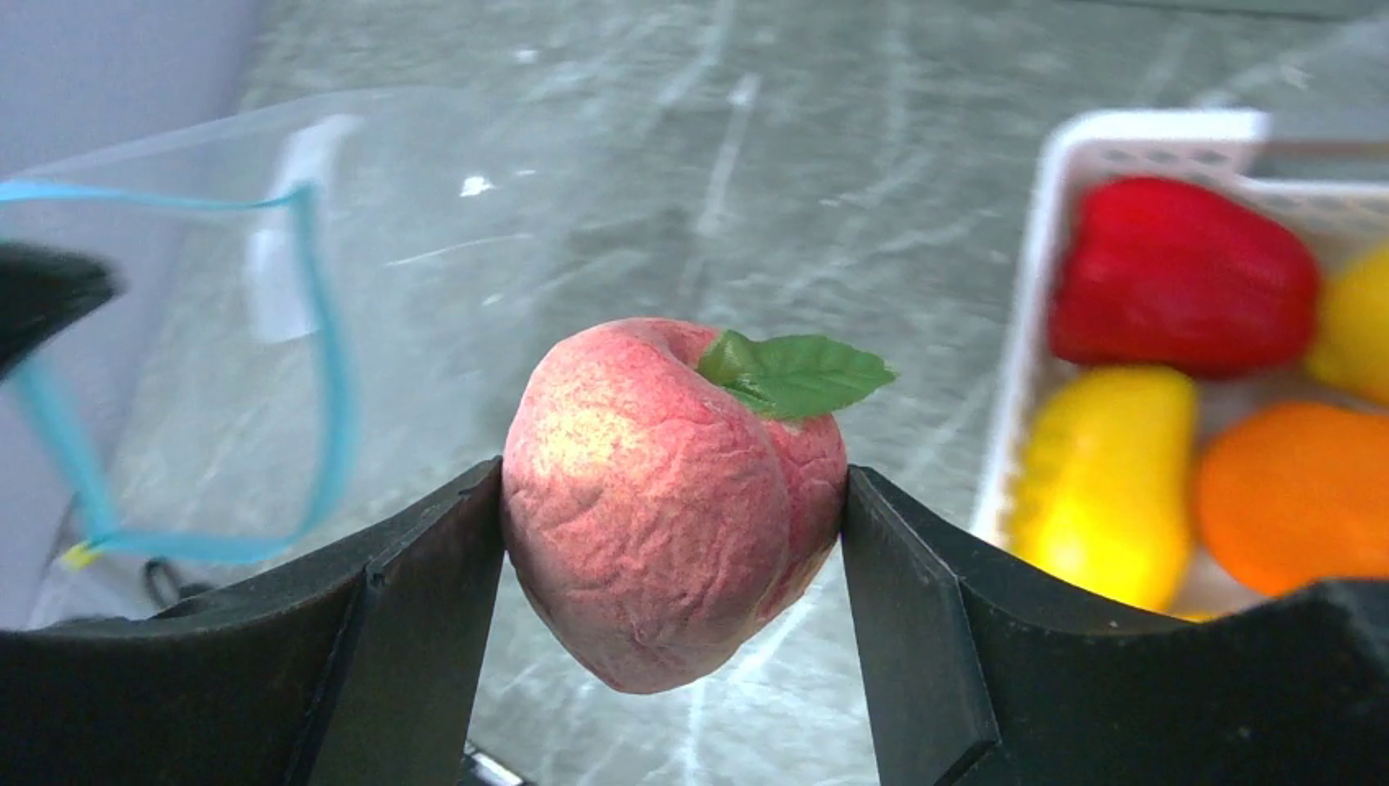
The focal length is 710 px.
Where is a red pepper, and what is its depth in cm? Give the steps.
Position in the image: (1188, 287)
Edges: (1177, 368), (1197, 185)
Size in pixels = √((1197 - 1177)² + (368 - 185)²) = 184 px
Physical size ≈ 6.7 cm
Distance = focal length × physical size / size in pixels = 710 × 6.7 / 184 = 25.9 cm
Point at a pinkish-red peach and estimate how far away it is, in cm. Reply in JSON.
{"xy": [672, 495], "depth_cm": 11.1}
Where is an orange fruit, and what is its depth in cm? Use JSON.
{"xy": [1294, 467], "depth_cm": 23.7}
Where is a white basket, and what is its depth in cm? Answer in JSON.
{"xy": [1173, 143], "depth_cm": 25.0}
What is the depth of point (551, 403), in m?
0.125
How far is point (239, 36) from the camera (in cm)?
63.8
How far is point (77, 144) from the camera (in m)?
0.561
